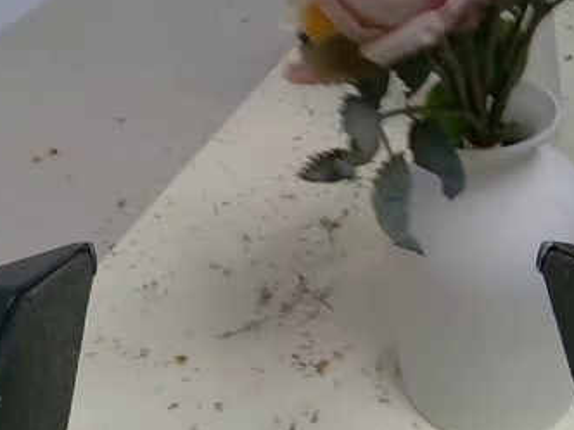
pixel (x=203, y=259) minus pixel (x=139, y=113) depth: -14.8 cm
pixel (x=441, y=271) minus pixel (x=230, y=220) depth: -19.2 cm
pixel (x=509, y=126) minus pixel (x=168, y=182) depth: -22.8 cm
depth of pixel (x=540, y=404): 26.3 cm
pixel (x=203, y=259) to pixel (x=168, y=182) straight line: 8.9 cm
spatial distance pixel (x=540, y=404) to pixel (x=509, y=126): 10.9 cm
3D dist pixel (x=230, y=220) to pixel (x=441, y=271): 21.0 cm
